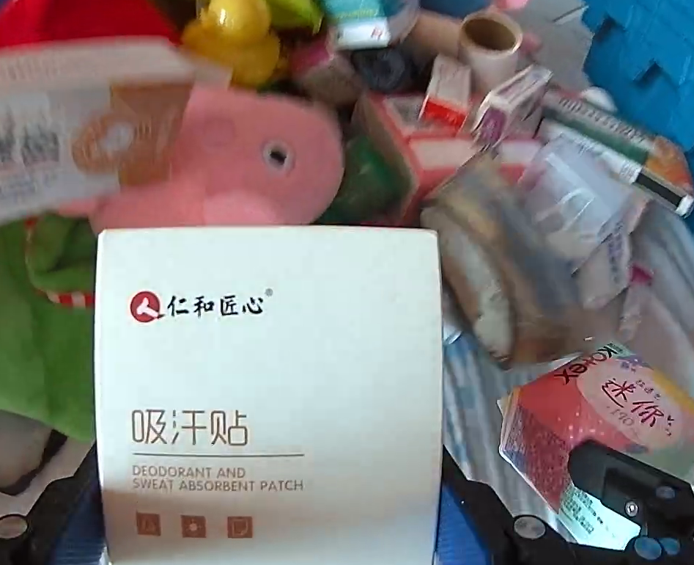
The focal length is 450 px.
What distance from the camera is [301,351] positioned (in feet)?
0.294

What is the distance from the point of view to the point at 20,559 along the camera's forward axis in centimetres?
5.1

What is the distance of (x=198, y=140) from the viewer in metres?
0.155

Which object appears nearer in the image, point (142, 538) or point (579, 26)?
point (142, 538)

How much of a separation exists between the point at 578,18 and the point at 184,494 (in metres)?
0.922

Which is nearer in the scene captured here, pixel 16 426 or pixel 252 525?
pixel 252 525

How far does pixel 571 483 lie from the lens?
5.85 inches

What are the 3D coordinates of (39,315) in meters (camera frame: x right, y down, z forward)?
(-0.127, 0.012, 0.156)

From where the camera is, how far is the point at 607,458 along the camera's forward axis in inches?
5.26

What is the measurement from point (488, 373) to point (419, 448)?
14.6 cm

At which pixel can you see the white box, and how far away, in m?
[267,468], 0.084 m

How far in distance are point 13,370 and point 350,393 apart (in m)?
0.143

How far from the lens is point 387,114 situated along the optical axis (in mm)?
249

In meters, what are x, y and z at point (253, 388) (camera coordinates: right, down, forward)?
(-0.018, 0.021, 0.086)

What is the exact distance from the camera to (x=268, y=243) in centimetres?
9.2

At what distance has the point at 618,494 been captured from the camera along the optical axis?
126 mm

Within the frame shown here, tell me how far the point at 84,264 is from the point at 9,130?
102mm
